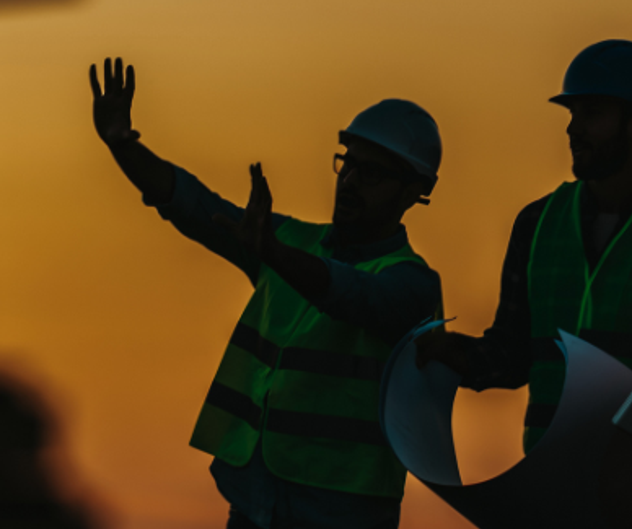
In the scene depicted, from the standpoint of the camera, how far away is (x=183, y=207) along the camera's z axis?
20.6ft

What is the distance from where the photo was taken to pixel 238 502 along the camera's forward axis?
6.16m

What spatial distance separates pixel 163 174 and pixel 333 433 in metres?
0.94

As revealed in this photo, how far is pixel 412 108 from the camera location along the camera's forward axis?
6.36 m

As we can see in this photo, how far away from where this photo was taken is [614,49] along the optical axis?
6.23 meters

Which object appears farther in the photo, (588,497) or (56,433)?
(588,497)

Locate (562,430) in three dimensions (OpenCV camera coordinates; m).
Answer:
(0.67, 0.45, 5.64)

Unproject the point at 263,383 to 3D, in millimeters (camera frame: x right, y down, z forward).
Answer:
(-157, 355, 6234)

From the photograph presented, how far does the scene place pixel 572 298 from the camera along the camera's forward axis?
20.1 ft

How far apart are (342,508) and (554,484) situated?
74 cm

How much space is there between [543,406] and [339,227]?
0.84 m

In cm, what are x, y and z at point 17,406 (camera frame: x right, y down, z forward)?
(-48, 23, 335)

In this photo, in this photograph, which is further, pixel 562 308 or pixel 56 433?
pixel 562 308

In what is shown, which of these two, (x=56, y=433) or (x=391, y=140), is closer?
(x=56, y=433)

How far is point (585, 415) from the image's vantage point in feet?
18.6

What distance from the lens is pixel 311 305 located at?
246 inches

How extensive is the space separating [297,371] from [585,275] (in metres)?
0.90

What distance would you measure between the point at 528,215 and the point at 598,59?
523mm

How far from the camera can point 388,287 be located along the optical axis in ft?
20.1

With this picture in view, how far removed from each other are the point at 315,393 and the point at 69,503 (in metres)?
2.79

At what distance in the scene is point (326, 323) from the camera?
20.5ft
